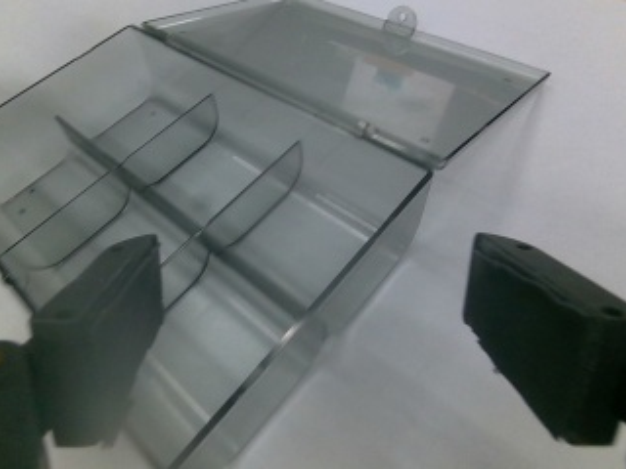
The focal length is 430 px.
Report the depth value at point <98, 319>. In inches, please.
2.4in, roughly.
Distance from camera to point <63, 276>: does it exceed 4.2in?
yes
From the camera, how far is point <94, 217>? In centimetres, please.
About 20.3cm.
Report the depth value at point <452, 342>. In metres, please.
It's about 0.161m away.
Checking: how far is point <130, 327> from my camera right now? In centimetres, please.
The depth is 7.4cm.
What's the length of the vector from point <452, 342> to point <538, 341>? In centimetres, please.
I get 8.7cm.
